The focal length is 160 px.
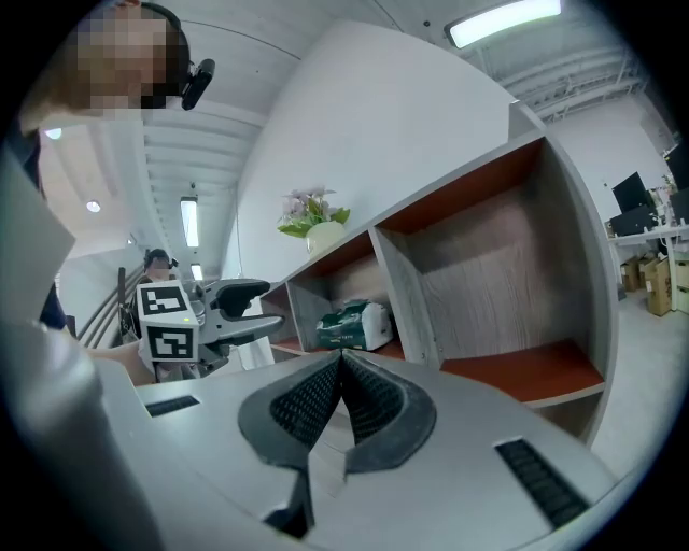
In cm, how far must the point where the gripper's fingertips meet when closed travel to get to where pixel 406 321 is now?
15.4

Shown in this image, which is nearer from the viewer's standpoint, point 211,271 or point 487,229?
point 487,229

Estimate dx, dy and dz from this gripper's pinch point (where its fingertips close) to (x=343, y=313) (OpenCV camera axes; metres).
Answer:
(0.005, 0.036, 0.238)

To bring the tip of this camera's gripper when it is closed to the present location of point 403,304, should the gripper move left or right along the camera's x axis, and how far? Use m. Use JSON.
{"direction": "right", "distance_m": 0.093}

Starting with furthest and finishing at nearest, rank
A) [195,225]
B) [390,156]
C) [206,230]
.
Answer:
[206,230] > [195,225] > [390,156]

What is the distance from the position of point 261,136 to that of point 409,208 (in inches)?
65.25

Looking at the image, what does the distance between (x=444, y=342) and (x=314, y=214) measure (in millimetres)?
408

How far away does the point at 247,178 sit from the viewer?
133.9cm

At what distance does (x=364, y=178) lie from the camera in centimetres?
40.3

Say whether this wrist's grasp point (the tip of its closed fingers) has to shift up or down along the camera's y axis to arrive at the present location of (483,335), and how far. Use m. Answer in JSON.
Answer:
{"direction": "down", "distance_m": 0.065}

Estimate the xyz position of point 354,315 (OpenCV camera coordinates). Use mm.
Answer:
(19, 85, 312)

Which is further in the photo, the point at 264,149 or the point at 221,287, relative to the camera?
the point at 264,149

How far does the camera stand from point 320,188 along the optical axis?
1.186 ft

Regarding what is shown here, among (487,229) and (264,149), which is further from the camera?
(264,149)

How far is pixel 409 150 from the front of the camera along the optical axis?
309mm

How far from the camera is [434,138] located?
0.265 meters

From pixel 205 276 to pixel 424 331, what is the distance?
4.671m

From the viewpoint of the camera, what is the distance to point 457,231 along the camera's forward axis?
0.877 feet

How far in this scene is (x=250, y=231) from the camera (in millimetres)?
1195

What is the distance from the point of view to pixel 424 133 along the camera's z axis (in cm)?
27.7

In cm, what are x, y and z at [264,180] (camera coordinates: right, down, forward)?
(-55.1, -63.1, 96.2)

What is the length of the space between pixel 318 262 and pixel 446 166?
13.20 inches

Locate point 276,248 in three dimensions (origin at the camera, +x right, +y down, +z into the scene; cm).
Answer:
(-36.6, -13.0, 82.5)

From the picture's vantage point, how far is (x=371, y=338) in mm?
291

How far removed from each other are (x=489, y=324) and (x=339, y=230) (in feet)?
1.203

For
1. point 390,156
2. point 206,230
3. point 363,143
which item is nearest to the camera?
point 390,156

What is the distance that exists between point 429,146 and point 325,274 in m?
0.438
